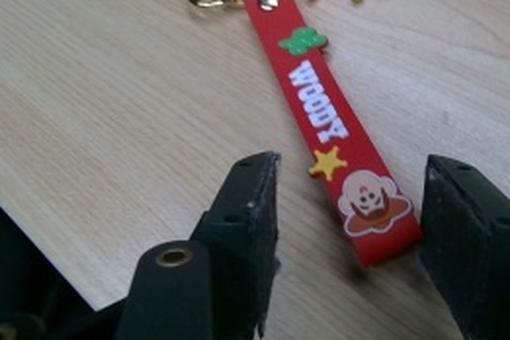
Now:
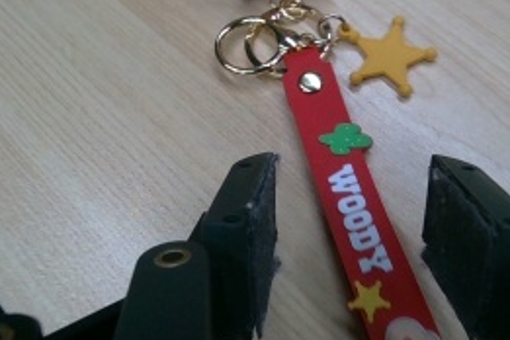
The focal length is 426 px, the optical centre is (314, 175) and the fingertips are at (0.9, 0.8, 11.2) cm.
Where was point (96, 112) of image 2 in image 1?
[90, 63]
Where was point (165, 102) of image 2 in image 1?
[147, 45]
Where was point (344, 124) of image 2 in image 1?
[301, 29]
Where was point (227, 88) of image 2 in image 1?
[200, 24]
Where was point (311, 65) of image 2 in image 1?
out of view
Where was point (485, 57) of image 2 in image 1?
out of view
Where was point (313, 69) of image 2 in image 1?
out of view
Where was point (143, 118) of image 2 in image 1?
[130, 61]
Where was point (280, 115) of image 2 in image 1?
[247, 37]
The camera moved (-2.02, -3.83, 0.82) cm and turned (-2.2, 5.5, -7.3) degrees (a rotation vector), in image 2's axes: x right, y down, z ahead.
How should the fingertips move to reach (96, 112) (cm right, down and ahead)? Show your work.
Same point in image 1: (90, 63)
Lens distortion: small
With the camera's turn undone = (90, 63) rotated by (2.2, -5.5, 7.3) degrees = (50, 6)
Parallax in y = 6 − 112 = -106 px
Pixels from centre = 6 − 175 = -169 px
Depth = (focal length × move down − pixels from centre × move ahead) ÷ parallax = (426 × (-3.83) − (-169) × 0.82) ÷ (-106) = (-1631.58 − (-138.58)) ÷ (-106) = -1493 ÷ (-106) = 14.1 cm
Right of the camera = (x − centre x) × depth ÷ focal length = (96 − 314) × 14.1 ÷ 426 = -7.2 cm
Down from the camera = (y − centre y) × depth ÷ focal length = (112 − 175) × 14.1 ÷ 426 = -2.1 cm
From the fingertips = (right, down, depth) − fingertips = (-7.2, -2.1, 14.1) − (0.9, 0.8, 11.2) = (-8.1, -2.9, 2.9) cm
If I closed now, would that point be between the fingertips? no
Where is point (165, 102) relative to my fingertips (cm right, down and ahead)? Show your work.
Same point in image 1: (147, 45)
Lens distortion: small
With the camera's turn undone = (147, 45) rotated by (2.2, -5.5, 7.3) degrees = (116, -3)
Parallax in y = -3 − 102 = -105 px
Pixels from centre = -3 − 175 = -178 px
Depth = (focal length × move down − pixels from centre × move ahead) ÷ parallax = (426 × (-3.83) − (-178) × 0.82) ÷ (-105) = (-1631.58 − (-145.96)) ÷ (-105) = -1485.62 ÷ (-105) = 14.1 cm
Right of the camera = (x − centre x) × depth ÷ focal length = (165 − 314) × 14.1 ÷ 426 = -4.9 cm
Down from the camera = (y − centre y) × depth ÷ focal length = (102 − 175) × 14.1 ÷ 426 = -2.4 cm
From the fingertips = (right, down, depth) − fingertips = (-4.9, -2.4, 14.1) − (0.9, 0.8, 11.2) = (-5.8, -3.2, 2.9) cm
If I closed now, would that point be between the fingertips? no
